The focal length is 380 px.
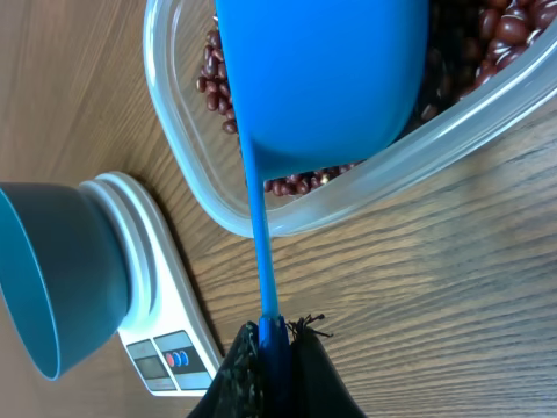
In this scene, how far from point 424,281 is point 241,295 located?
144 mm

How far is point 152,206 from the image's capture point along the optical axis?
0.32m

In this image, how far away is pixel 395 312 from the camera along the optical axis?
19.2 cm

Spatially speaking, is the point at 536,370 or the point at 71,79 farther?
the point at 71,79

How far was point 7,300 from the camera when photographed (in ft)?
1.21

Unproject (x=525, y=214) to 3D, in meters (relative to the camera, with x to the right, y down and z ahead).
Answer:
(0.096, 0.002, 0.143)

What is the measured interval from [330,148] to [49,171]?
540 millimetres

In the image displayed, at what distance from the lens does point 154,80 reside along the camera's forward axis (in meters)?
0.17

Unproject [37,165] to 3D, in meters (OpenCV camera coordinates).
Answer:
(-0.353, -0.064, 0.559)

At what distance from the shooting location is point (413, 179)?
106 mm

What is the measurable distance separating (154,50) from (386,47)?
111 millimetres

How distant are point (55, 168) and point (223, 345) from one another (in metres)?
0.36

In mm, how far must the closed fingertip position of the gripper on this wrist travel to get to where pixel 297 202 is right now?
52

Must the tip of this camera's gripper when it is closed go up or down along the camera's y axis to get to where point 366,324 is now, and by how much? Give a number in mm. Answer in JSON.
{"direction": "down", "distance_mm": 29}

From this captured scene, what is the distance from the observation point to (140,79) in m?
0.31

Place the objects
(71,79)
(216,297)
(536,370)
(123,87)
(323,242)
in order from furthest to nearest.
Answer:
(71,79) → (123,87) → (216,297) → (323,242) → (536,370)

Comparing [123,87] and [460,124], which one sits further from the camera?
[123,87]

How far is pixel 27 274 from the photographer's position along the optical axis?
14.87 inches

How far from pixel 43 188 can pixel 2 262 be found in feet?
0.43

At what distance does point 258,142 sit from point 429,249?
0.11 m

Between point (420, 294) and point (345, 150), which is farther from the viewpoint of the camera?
point (420, 294)

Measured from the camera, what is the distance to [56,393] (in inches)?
31.63

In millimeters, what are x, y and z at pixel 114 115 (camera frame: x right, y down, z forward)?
(-155, -89, 360)

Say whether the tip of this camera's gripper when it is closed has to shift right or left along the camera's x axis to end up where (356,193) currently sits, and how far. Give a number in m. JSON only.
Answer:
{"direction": "right", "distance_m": 0.021}

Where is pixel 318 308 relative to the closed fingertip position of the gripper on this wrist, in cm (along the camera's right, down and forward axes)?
(2.2, 2.6, 13.4)

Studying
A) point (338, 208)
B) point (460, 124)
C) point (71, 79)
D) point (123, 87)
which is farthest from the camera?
point (71, 79)

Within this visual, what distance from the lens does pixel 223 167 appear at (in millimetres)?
167
